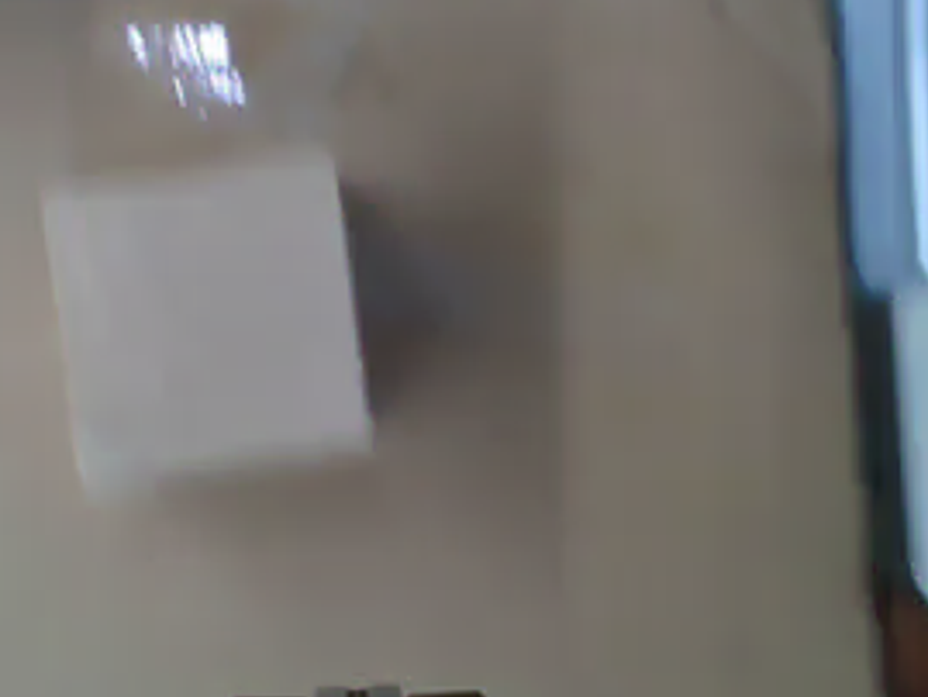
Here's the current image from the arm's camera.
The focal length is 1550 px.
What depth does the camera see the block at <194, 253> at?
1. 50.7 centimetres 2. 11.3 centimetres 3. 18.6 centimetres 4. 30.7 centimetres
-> 4
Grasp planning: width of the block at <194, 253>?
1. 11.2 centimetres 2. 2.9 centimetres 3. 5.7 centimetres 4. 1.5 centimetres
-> 3
